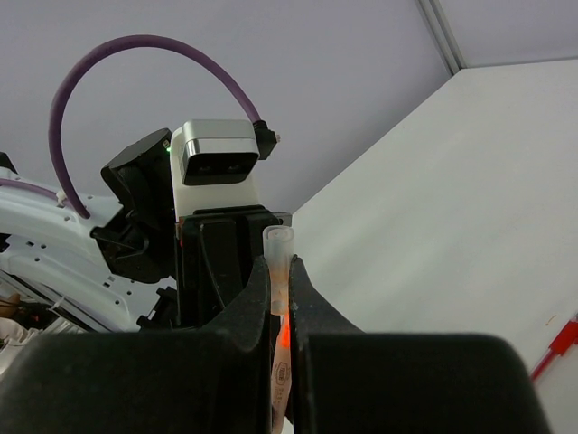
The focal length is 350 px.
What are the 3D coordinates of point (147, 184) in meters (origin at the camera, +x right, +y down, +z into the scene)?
(-0.105, -0.025, 0.266)

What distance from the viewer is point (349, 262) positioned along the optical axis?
0.535 metres

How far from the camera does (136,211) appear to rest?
0.278m

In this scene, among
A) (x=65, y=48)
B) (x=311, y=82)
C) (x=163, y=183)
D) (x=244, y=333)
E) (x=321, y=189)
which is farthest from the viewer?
(x=321, y=189)

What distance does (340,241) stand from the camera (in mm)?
590

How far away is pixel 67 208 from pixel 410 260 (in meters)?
0.403

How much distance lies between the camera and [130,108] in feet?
2.211

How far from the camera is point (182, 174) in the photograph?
0.708 ft

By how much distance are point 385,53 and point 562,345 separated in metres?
0.678

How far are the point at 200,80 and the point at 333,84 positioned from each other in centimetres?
28.4

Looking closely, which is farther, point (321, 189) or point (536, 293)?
point (321, 189)

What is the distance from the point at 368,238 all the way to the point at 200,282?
37.4 cm

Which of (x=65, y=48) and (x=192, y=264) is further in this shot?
(x=65, y=48)

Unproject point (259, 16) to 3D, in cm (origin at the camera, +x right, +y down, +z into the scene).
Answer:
(-5.4, -39.2, 68.4)

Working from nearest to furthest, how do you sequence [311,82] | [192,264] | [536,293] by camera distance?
[192,264], [536,293], [311,82]

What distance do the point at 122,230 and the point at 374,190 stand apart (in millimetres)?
443

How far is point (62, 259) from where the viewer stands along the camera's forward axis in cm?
44.1

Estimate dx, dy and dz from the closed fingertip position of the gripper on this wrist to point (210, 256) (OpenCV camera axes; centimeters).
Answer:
(-4.3, 0.2, 5.9)

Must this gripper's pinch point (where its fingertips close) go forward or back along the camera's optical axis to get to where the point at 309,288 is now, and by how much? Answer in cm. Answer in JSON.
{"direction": "back", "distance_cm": 4.0}

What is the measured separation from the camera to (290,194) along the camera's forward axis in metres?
0.825

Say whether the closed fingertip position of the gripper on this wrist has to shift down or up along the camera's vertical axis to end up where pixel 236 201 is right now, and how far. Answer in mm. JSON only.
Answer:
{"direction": "up", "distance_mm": 32}

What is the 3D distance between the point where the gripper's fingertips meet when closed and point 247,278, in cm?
7.4

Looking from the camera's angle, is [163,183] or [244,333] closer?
[244,333]

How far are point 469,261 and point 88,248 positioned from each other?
406 millimetres

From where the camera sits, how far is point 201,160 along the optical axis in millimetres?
201

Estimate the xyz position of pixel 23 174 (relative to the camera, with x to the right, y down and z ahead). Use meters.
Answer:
(-0.501, -0.083, 0.662)

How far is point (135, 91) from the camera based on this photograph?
668mm
